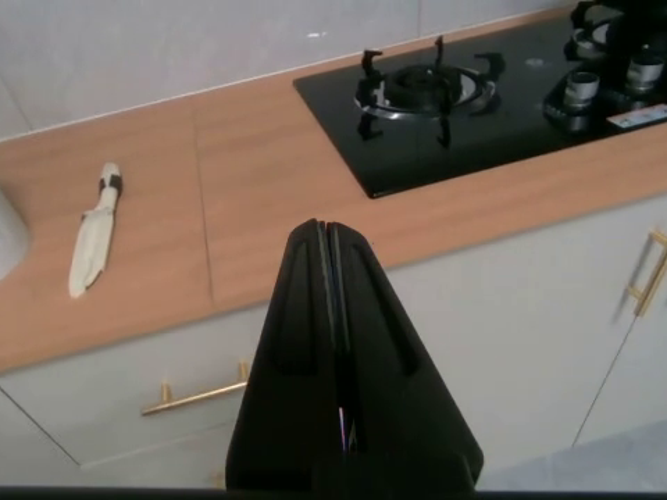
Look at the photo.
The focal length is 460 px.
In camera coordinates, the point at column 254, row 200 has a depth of 517 millimetres.
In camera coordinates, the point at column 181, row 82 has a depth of 805 millimetres.
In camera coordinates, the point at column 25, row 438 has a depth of 463 millimetres.
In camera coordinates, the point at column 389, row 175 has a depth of 517 millimetres.
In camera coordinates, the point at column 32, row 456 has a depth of 487 millimetres.
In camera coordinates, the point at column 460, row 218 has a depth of 452 millimetres.
